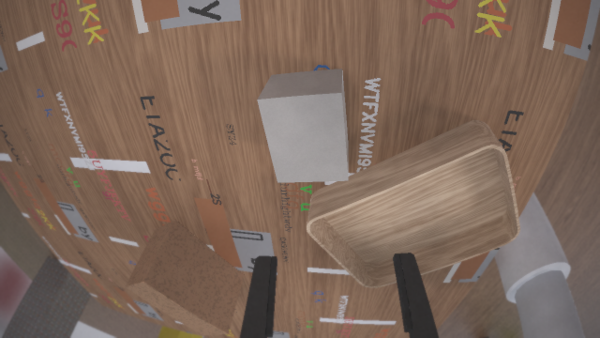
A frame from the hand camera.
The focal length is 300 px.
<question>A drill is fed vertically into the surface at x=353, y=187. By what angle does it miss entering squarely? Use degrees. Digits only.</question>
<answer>90</answer>
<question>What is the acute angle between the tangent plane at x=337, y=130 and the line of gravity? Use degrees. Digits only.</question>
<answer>90</answer>
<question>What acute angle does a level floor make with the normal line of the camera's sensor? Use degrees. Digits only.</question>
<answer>50</answer>
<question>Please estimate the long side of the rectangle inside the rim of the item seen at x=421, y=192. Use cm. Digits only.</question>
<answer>15</answer>
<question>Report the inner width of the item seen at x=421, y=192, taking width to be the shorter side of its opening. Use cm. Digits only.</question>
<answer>11</answer>
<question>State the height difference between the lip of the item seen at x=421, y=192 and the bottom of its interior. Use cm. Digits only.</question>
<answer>3</answer>
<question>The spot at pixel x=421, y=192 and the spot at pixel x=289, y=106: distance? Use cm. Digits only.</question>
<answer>13</answer>
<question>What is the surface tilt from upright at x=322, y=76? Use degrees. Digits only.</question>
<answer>0</answer>
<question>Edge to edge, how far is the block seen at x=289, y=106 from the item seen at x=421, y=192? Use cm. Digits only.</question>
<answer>2</answer>
